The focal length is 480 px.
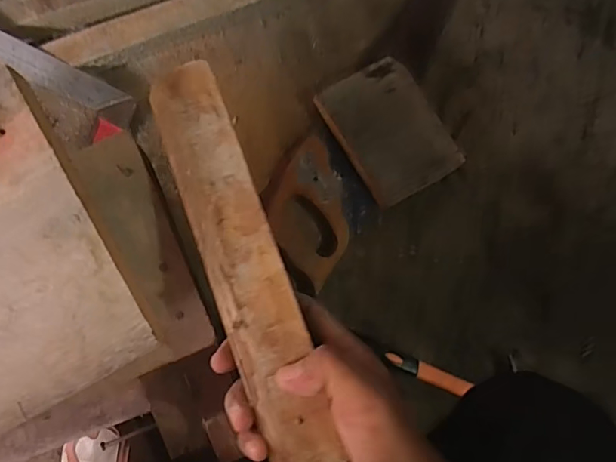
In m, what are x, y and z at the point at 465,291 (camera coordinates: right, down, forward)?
(0.208, 0.085, 0.673)

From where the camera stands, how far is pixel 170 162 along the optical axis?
34.9 cm

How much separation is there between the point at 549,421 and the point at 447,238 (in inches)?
13.46

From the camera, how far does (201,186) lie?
32.7 centimetres

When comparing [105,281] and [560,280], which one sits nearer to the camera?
[105,281]

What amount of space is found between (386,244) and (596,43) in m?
0.356

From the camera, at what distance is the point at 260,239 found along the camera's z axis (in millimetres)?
314

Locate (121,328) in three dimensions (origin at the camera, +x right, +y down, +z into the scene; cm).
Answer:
(-10.1, 5.3, 24.7)

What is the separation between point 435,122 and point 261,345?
0.490 meters

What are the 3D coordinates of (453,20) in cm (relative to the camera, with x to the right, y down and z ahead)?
(19.9, -29.3, 74.6)

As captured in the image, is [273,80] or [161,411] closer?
[161,411]

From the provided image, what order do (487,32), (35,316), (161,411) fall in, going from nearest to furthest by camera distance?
(35,316) < (161,411) < (487,32)

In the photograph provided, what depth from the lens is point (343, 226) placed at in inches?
25.09

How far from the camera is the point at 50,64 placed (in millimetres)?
586

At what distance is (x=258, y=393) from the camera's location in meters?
0.288

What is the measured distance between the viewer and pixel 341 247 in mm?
634

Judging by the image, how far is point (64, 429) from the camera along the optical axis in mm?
417

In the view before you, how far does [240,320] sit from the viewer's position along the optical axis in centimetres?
29.6

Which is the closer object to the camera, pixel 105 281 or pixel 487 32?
pixel 105 281

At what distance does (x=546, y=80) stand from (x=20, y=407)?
694 mm

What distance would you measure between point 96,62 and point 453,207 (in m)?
0.503

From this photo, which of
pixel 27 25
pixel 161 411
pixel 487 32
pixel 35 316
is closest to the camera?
pixel 35 316

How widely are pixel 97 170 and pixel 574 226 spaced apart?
1.842 ft
